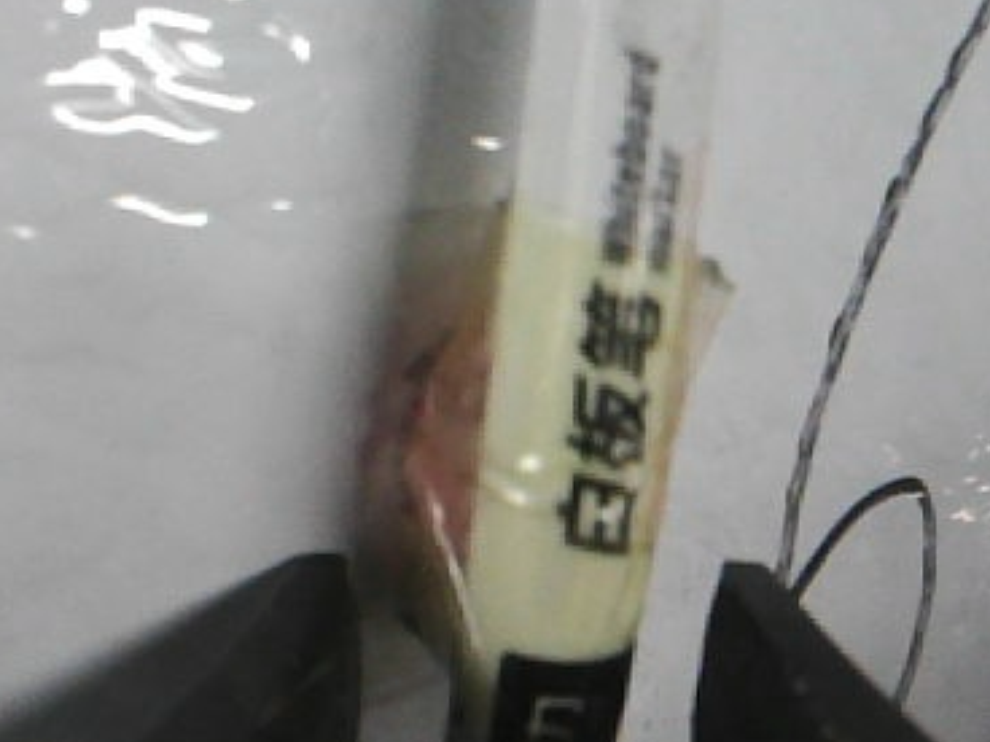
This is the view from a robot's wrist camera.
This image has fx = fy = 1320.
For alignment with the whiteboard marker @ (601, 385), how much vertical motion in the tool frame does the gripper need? 2.8 cm up
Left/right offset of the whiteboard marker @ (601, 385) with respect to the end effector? 0.6 cm to the right
